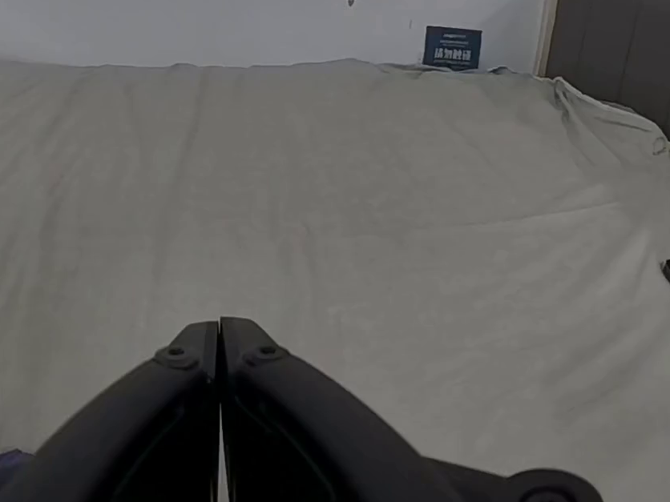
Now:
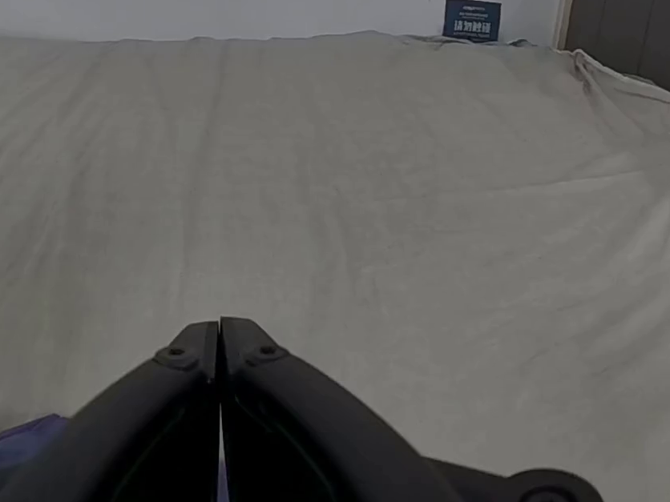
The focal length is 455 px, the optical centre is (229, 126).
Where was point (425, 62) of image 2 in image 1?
[403, 90]
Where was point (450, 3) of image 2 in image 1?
[431, 31]
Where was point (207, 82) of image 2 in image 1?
[185, 111]
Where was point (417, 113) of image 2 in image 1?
[393, 145]
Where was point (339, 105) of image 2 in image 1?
[314, 137]
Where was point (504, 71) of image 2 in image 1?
[483, 100]
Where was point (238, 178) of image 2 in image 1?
[209, 213]
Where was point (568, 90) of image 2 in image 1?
[546, 120]
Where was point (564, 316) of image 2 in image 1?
[532, 354]
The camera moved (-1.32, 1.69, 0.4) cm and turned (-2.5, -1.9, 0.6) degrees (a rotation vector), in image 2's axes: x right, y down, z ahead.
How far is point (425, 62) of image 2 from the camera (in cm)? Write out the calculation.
In image 1: (403, 90)
Lens distortion: too large to triangulate
Depth ~ 86.7 cm
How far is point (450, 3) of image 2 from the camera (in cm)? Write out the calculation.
In image 1: (431, 31)
Lens distortion: too large to triangulate
Depth ~ 110.0 cm
